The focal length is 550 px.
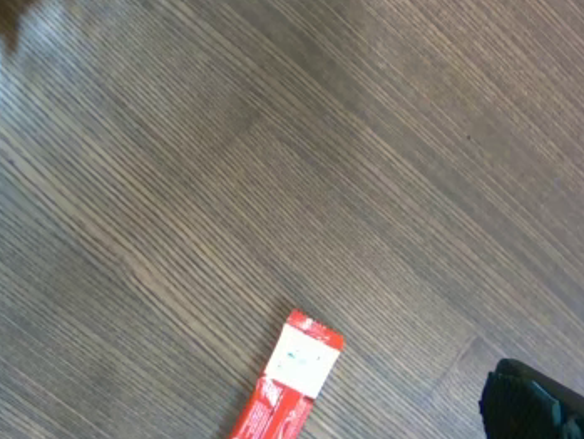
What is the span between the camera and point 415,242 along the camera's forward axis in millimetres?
290

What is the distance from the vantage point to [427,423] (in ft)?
0.956

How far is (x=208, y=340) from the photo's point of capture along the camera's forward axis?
0.252 m

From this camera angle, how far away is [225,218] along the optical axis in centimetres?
25.5

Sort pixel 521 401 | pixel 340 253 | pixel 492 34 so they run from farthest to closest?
1. pixel 492 34
2. pixel 340 253
3. pixel 521 401

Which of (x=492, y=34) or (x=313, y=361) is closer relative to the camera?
(x=313, y=361)

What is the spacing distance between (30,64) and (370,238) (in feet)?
0.594

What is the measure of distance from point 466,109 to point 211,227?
0.151 m

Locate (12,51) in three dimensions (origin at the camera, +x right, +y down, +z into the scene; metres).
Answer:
(-0.122, -0.074, 0.222)

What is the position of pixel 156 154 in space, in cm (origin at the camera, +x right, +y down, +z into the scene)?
(-6.2, -3.0, 24.3)

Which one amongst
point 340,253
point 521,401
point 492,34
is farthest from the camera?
point 492,34

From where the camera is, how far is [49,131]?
0.745 feet

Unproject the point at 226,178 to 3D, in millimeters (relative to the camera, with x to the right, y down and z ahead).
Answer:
(-31, -19, 255)

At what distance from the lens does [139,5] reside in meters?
0.241

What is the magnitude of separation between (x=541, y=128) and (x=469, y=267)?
0.291ft

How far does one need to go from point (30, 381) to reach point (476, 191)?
239mm

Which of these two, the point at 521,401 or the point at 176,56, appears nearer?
the point at 521,401

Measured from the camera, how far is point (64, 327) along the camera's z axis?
0.753 ft

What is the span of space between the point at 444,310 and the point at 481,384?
0.147 ft

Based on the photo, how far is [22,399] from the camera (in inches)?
8.80

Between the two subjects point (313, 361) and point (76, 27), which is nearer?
point (76, 27)

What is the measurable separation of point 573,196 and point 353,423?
175mm

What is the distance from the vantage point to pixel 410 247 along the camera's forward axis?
288 millimetres
